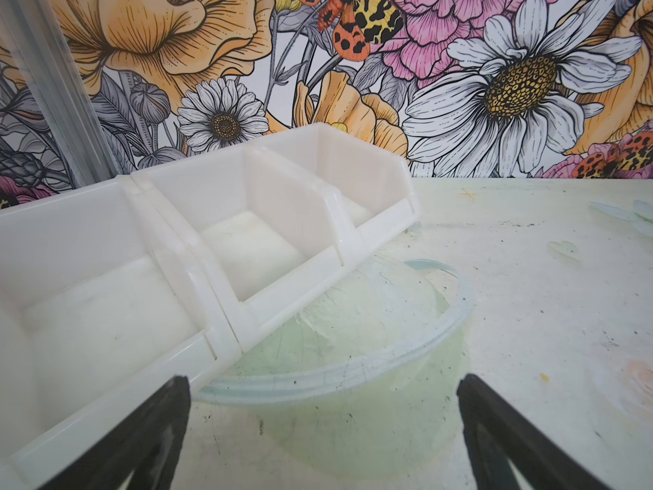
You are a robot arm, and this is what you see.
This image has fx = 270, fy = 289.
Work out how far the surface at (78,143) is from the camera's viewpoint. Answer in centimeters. 37.5
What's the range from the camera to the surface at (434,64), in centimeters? 38.3
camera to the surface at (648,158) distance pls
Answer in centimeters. 51.5
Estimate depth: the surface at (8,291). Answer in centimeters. 22.0
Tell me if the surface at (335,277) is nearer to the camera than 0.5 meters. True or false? True.
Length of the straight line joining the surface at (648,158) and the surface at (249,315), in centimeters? 76.0
